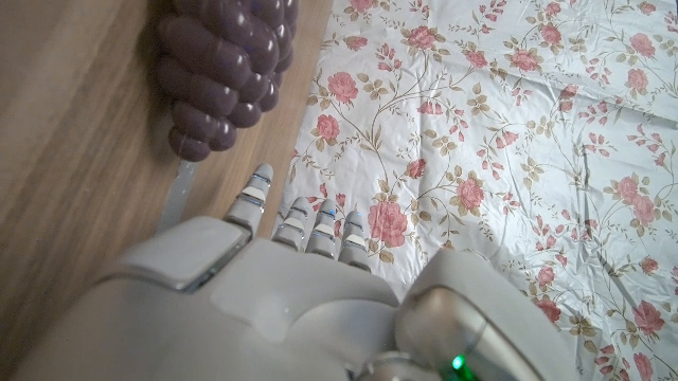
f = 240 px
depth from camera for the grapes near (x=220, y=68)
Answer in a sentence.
The camera is 11.0 cm from the grapes near (x=220, y=68).
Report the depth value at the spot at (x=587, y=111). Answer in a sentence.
It's roughly 53.2 cm from the lens.
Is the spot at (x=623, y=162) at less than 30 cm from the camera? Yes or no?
No
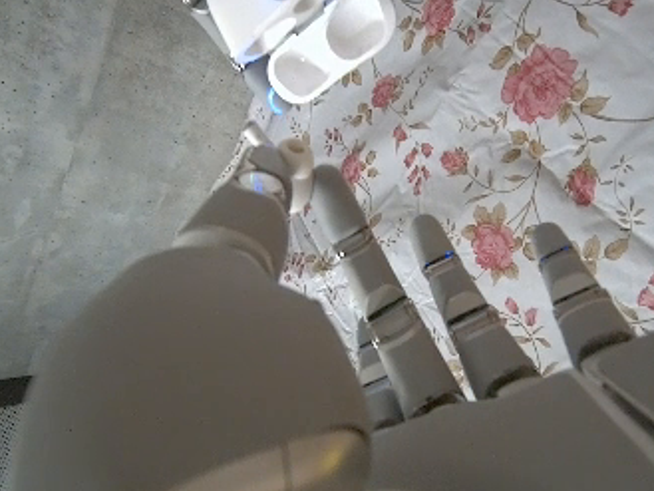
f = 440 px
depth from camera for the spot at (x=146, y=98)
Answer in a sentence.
The camera is 96.7 cm from the spot at (x=146, y=98).
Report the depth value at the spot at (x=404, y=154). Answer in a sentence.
It's roughly 64.3 cm from the lens.
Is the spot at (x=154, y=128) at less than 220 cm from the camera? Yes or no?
Yes
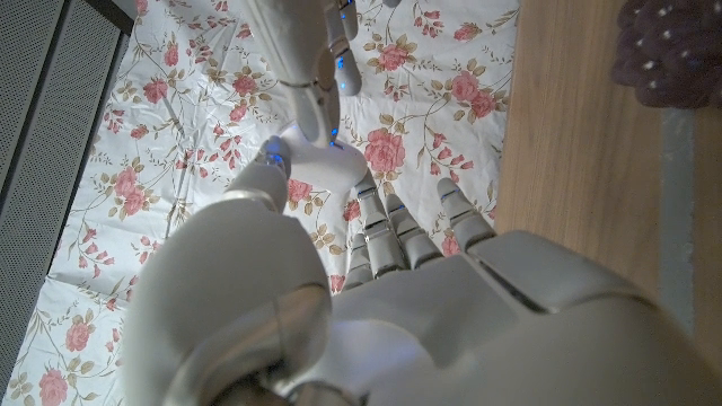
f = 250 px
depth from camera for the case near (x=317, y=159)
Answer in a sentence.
The camera is 13.4 cm from the case near (x=317, y=159).
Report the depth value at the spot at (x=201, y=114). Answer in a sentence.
It's roughly 54.3 cm from the lens.
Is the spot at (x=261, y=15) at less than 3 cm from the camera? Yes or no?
No
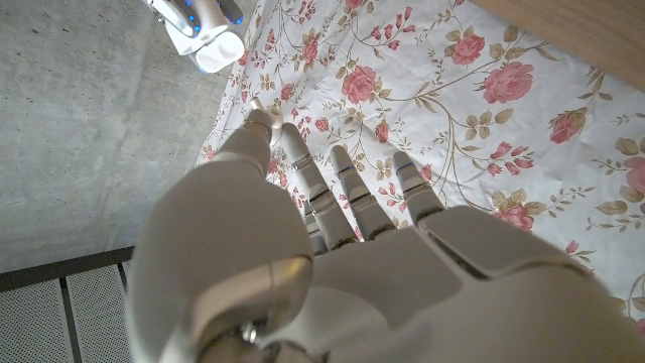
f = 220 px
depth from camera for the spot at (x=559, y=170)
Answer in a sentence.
The camera is 33.1 cm from the spot at (x=559, y=170).
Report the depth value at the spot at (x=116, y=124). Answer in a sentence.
It's roughly 80.9 cm from the lens.
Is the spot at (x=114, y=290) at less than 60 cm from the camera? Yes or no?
No
